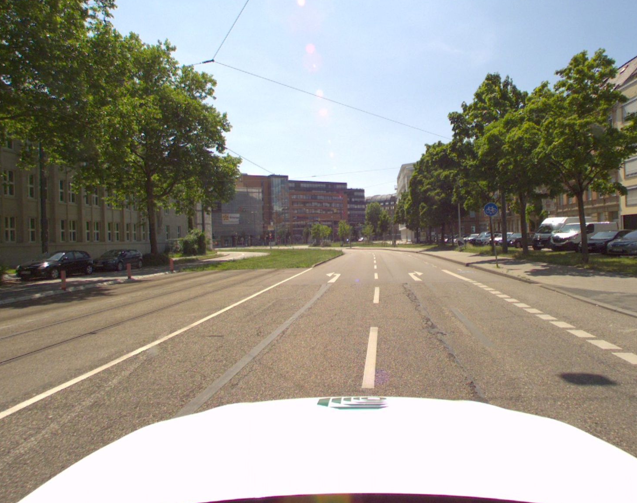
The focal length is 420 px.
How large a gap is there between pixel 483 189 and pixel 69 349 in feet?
99.9

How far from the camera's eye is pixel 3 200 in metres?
33.0

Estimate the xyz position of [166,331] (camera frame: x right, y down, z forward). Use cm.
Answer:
(-252, 132, 737)

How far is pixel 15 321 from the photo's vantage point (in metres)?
9.25

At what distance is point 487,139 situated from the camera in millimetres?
17113

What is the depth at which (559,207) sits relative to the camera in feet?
178

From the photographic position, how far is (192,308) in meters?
9.93

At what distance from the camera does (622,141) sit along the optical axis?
1443 centimetres

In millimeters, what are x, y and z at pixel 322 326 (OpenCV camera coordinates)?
(95, 1249, 7226)

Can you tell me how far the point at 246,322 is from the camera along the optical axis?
7.90 metres

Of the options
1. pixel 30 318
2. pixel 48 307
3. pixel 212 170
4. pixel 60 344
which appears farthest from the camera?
pixel 212 170

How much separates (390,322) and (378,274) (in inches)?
414

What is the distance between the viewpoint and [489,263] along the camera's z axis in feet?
70.6

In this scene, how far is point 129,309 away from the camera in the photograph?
10.2 meters

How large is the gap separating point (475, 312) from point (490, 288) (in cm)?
402

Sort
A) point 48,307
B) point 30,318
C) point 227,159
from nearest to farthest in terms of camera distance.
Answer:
point 30,318
point 48,307
point 227,159

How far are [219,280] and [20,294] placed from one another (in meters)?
6.56

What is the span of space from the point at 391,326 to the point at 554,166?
14.4 metres

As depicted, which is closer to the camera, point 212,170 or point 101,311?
point 101,311

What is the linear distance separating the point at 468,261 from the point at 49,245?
33.4 metres

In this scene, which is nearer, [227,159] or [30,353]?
[30,353]

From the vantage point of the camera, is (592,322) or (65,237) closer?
(592,322)

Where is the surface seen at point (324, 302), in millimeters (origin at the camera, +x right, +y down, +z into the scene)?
(179, 1189, 10125)
